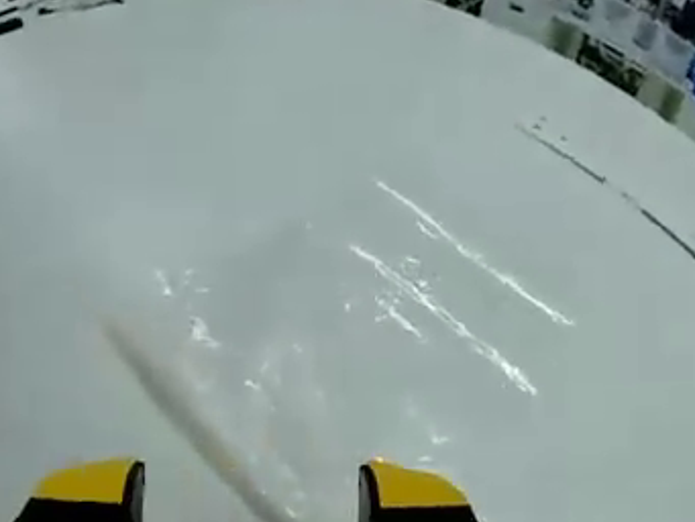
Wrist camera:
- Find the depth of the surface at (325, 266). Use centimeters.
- roughly 24.8 cm
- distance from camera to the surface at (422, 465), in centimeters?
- roughly 17.7 cm
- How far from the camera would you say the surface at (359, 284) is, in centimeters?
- roughly 24.3 cm
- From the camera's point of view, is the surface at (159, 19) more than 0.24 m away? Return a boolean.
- true
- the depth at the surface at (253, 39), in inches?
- roughly 20.0 in
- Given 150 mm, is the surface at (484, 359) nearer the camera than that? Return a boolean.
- false
